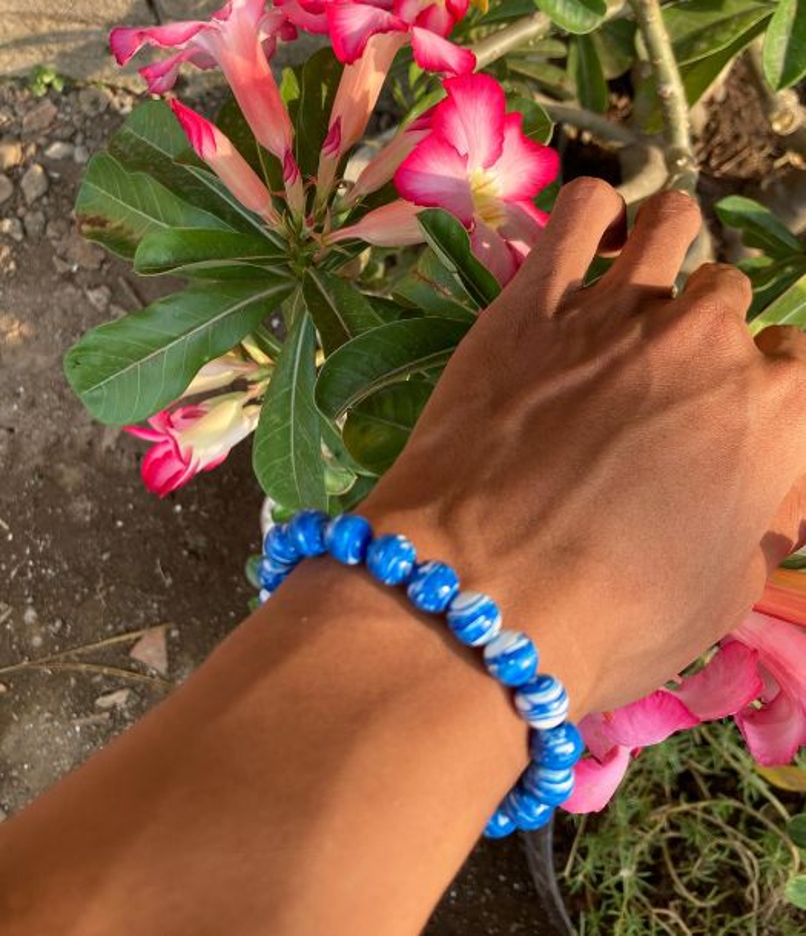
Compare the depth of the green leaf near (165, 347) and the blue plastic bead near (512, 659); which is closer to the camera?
blue plastic bead
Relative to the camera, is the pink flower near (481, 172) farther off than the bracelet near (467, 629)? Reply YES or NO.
YES
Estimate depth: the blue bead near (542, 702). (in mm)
268
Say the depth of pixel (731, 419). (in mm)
303
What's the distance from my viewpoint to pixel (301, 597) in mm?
273
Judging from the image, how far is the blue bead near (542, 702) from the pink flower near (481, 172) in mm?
143
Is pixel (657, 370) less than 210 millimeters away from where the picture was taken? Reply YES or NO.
NO
